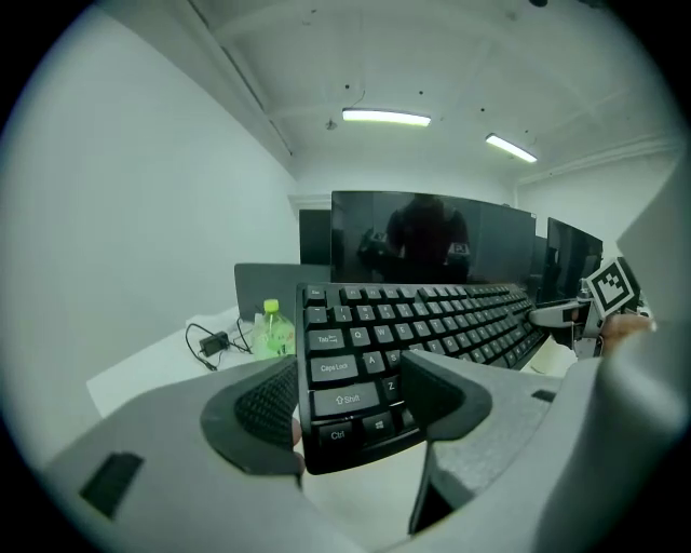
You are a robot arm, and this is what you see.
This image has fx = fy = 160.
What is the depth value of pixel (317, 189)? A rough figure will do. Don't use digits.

Three hundred seventeen centimetres

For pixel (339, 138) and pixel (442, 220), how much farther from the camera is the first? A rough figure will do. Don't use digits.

Two hundred forty centimetres

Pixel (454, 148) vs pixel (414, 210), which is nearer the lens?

Pixel (414, 210)

